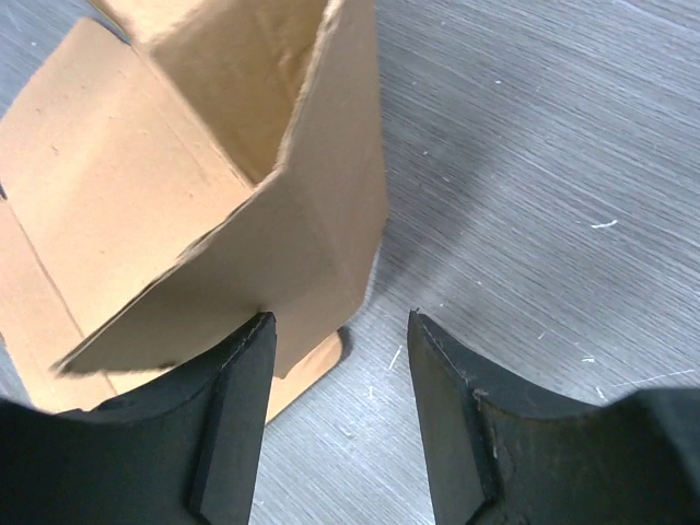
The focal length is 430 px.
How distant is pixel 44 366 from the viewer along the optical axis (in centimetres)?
35.1

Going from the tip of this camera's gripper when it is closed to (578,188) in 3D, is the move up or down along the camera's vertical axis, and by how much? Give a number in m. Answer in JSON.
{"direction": "up", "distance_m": 0.061}

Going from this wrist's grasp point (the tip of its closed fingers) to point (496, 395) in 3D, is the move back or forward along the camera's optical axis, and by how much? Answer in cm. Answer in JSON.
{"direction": "back", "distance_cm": 7.4}

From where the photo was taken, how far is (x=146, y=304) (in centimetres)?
10.6

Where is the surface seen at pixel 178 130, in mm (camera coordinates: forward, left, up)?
(326, 126, 104)

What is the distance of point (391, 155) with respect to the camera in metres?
0.269

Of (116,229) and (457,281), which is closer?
(457,281)

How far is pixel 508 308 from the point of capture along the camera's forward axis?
0.787ft

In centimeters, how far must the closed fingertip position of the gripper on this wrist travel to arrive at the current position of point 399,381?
12.3

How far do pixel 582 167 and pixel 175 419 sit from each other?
0.243 m

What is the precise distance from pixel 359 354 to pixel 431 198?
0.105m

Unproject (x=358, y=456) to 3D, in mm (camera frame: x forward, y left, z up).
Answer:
(261, -9, -115)

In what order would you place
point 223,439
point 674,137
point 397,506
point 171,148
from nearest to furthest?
point 223,439
point 674,137
point 397,506
point 171,148

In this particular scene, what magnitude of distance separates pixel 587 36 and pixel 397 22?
0.113 metres

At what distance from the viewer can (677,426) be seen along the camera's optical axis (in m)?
0.033

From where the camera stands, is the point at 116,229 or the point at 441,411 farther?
the point at 116,229

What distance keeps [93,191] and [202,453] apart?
1.119 feet

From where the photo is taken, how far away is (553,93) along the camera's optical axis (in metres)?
0.242

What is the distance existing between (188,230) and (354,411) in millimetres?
175

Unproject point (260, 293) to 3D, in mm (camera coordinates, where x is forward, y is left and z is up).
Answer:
(142, 28, -9)

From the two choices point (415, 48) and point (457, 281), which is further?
point (415, 48)

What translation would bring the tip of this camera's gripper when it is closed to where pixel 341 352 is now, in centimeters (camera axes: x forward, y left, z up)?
(12.0, -0.1, -3.6)

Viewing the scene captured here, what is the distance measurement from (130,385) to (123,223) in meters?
0.125

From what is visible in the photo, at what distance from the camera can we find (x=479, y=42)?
0.845 feet

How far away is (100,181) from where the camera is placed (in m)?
0.348

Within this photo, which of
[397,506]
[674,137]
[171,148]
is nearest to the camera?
[674,137]

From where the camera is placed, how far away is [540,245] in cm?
23.7
